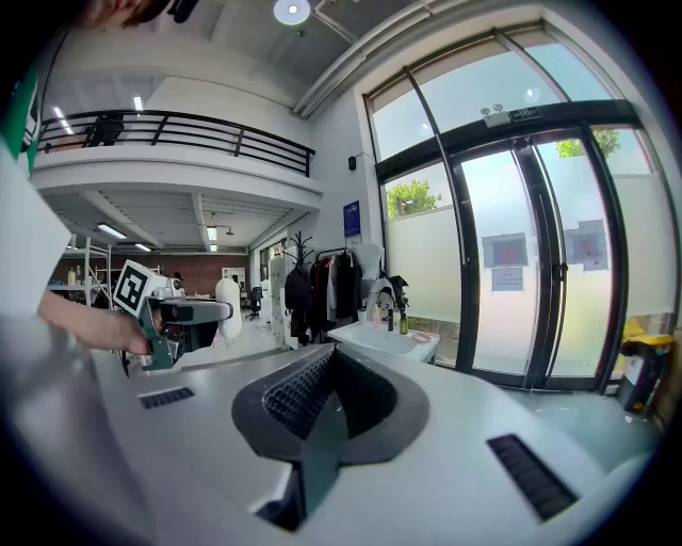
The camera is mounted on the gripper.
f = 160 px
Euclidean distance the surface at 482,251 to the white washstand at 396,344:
1.21m
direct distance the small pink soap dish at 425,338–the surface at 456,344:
0.98m
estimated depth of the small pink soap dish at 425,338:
0.94m
